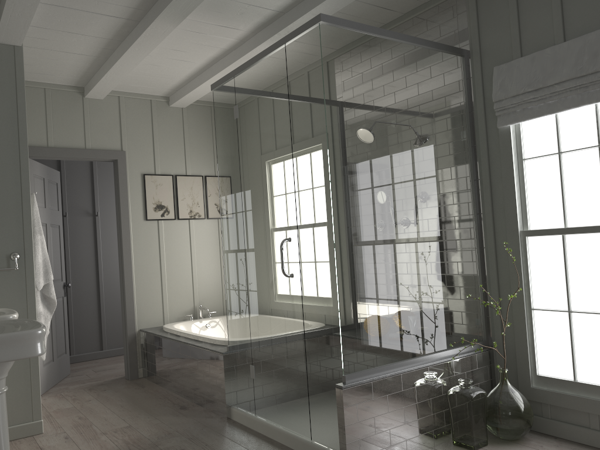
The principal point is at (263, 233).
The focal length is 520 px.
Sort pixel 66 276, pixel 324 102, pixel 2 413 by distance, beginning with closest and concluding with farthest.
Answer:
pixel 2 413 < pixel 324 102 < pixel 66 276

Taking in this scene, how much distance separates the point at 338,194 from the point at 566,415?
70.5 inches

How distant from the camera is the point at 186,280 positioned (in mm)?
5311

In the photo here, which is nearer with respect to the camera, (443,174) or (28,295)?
(443,174)

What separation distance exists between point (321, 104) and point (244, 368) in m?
1.81

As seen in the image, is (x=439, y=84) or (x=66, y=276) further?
(x=66, y=276)

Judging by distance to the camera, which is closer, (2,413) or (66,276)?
(2,413)

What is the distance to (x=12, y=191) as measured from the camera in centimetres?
354

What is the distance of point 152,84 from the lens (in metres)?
4.91

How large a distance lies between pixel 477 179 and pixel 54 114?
3626 mm

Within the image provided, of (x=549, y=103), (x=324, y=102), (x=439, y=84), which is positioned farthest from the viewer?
(x=439, y=84)

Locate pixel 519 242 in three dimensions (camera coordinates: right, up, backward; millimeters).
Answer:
(1511, -54, -3061)

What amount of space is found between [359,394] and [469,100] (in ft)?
6.51

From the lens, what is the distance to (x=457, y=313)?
3.15 metres

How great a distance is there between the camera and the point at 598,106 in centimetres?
273

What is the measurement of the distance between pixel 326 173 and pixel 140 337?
308cm

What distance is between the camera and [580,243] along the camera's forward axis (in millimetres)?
2801

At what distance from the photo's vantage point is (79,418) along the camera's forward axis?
3.82 m

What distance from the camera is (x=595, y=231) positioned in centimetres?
273

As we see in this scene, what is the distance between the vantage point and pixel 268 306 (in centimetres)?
320

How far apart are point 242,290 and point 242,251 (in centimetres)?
27

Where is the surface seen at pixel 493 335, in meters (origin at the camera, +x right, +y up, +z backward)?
(1.44, -0.64, -3.24)

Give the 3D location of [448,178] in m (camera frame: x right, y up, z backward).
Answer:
(1.13, 0.34, -3.18)
